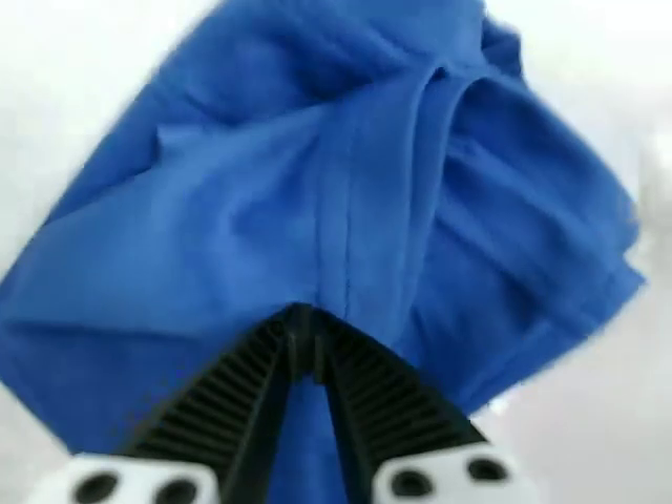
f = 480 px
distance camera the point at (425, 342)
129 mm
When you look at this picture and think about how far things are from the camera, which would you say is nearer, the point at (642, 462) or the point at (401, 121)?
the point at (401, 121)
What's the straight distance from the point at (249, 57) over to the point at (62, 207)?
65 mm
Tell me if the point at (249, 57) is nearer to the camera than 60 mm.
no
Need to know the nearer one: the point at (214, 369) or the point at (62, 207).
the point at (214, 369)
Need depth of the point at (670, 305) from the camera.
143 mm
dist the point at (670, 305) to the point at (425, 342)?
78 mm
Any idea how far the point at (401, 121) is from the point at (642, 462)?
156 mm
